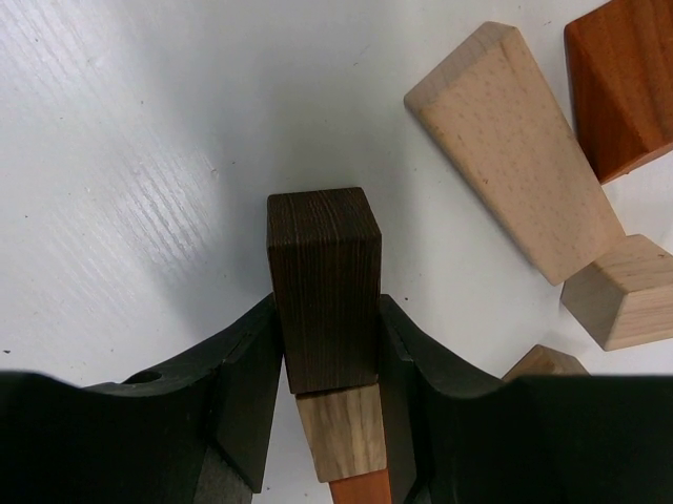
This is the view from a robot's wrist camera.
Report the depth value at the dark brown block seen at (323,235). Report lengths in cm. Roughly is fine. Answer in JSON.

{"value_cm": 11}

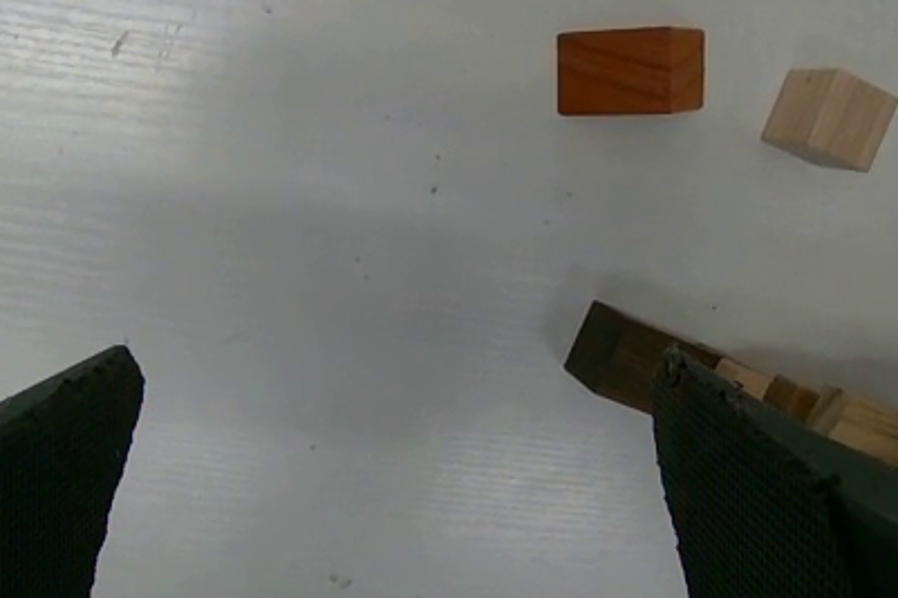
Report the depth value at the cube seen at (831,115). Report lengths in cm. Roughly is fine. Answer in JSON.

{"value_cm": 32}

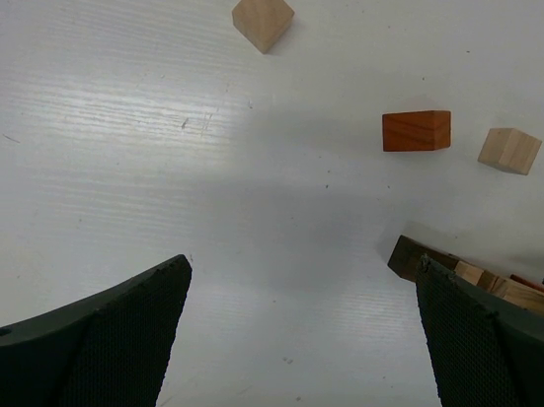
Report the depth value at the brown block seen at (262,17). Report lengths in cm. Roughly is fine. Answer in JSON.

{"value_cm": 25}

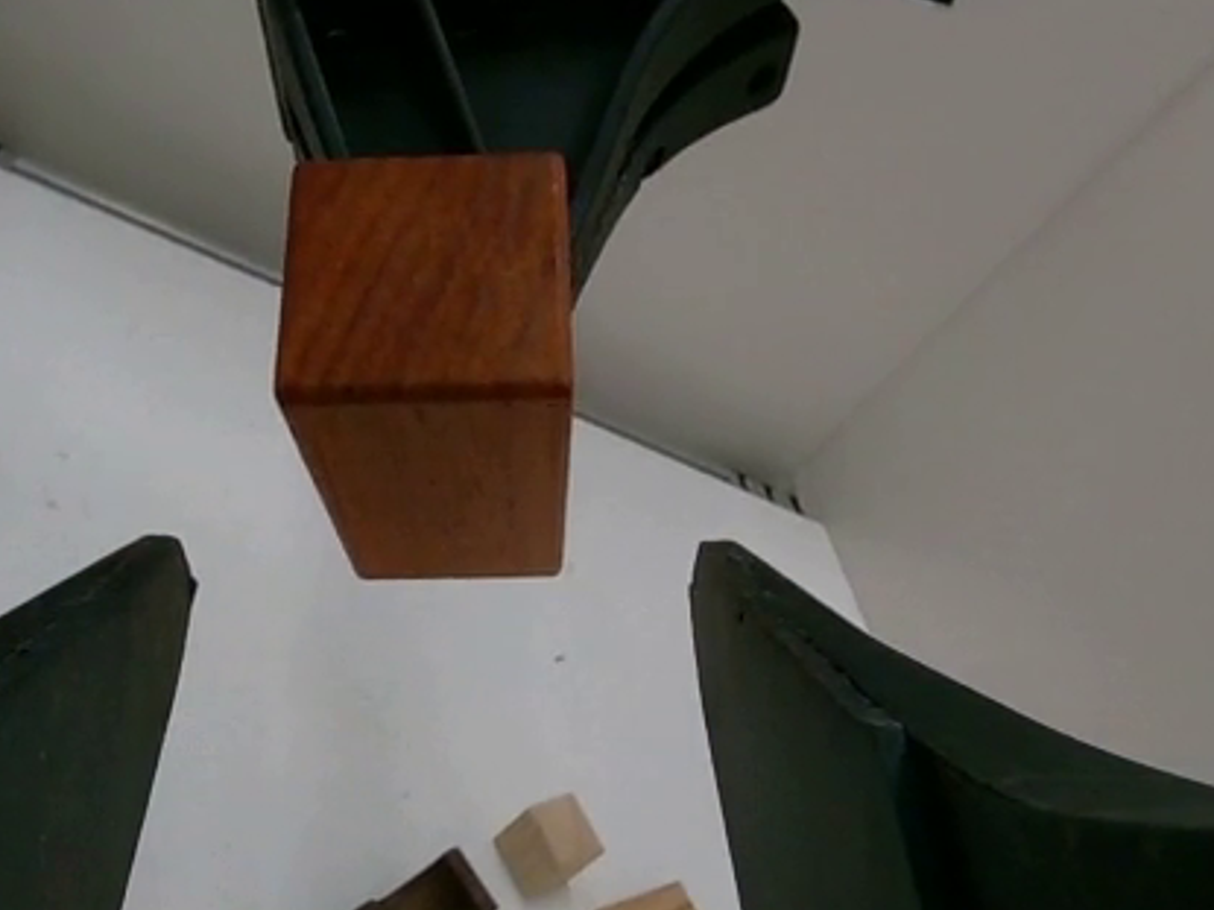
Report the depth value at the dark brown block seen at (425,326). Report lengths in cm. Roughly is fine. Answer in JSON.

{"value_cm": 12}

